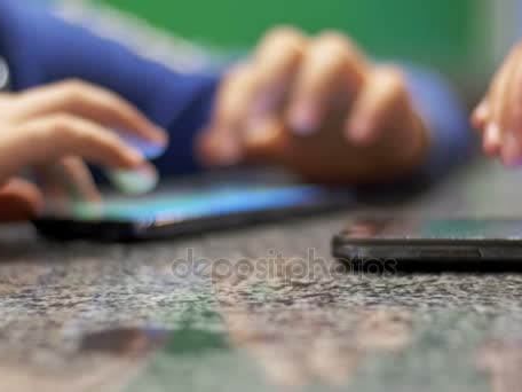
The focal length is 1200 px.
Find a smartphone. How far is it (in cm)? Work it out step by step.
Pixel: (184, 211)
Endpoints: (36, 227), (352, 195)
Size in the image = sqrt((352 - 36)^2 + (227 - 195)^2) = 318 px
Physical size ≈ 13.0 cm
Depth = focal length * physical size / size in the image = 1200 * 13.0 / 318 = 49.1 cm
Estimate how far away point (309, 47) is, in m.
0.649
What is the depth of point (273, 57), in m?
0.628
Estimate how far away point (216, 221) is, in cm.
47.7
